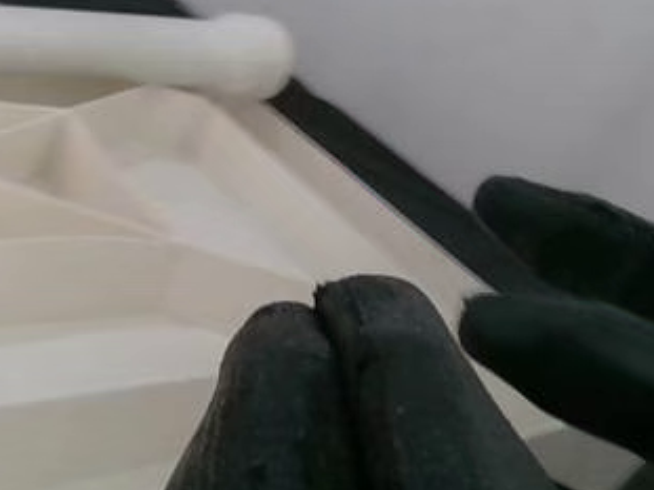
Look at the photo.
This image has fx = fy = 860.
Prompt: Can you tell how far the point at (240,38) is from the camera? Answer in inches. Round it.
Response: About 20 in

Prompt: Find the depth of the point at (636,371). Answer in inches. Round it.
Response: About 7 in

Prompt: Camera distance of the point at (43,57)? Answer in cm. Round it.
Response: About 40 cm

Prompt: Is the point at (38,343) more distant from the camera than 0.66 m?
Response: No

